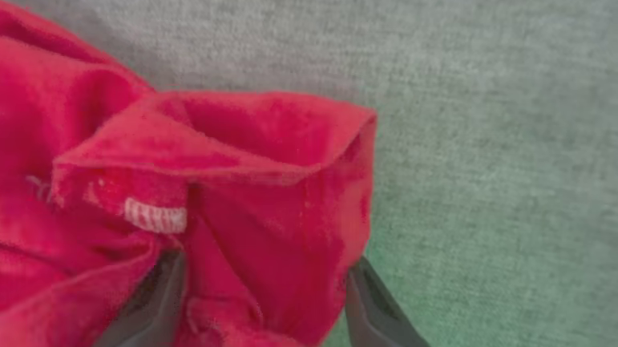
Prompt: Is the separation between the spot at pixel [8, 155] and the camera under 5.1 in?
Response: Yep

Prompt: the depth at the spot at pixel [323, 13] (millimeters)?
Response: 93

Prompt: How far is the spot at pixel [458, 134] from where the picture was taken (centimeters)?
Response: 9.4

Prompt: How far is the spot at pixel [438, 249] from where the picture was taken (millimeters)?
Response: 98

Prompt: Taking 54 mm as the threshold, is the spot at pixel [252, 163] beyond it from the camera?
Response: Yep

